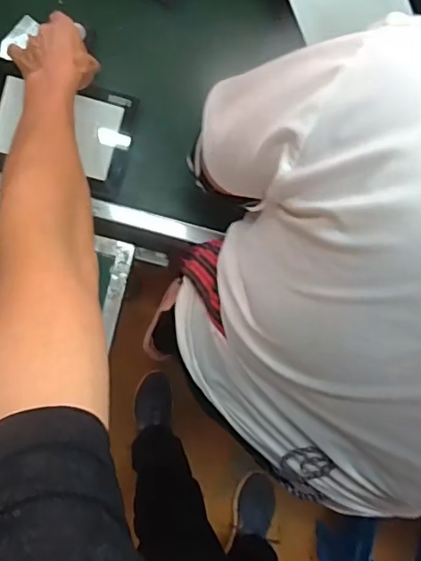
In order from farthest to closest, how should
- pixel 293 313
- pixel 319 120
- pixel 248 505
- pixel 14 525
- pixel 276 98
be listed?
1. pixel 248 505
2. pixel 293 313
3. pixel 276 98
4. pixel 319 120
5. pixel 14 525

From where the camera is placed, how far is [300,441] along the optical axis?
528mm

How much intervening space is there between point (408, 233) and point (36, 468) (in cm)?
21.4

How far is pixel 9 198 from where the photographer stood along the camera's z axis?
34.6 cm

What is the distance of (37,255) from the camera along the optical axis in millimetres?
321

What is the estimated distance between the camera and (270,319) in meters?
0.419

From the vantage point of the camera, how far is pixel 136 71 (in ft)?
2.209

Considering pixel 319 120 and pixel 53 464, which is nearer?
pixel 53 464

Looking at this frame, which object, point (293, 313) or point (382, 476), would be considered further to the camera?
point (382, 476)

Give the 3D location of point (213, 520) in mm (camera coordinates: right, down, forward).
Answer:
(3, 618, 1443)

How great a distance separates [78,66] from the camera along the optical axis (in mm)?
530

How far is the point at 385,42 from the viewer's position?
0.295m

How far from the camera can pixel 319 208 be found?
32.0cm

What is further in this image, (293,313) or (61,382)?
(293,313)

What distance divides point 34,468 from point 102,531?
0.131 feet

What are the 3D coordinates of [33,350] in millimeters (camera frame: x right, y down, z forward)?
(-93, 36, 277)

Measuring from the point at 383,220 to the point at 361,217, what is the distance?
0.040 ft

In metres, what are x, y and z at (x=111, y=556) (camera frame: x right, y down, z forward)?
(-0.042, 0.115, 0.229)

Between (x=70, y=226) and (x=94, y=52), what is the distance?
0.392m

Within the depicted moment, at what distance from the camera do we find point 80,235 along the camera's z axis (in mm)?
374

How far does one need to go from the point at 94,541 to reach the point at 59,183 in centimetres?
23.8

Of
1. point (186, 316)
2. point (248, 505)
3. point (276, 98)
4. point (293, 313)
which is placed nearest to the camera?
point (276, 98)

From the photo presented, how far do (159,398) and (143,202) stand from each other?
0.752 m
